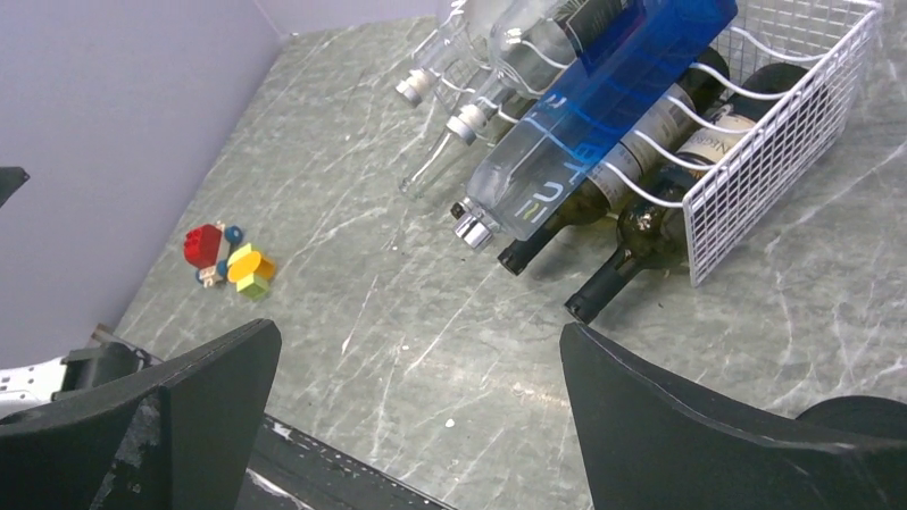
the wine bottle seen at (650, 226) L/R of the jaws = right
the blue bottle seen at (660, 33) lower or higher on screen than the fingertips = higher
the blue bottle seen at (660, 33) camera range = 42 cm
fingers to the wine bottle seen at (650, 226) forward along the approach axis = 23 cm
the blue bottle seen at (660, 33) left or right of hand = right
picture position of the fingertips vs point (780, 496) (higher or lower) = higher
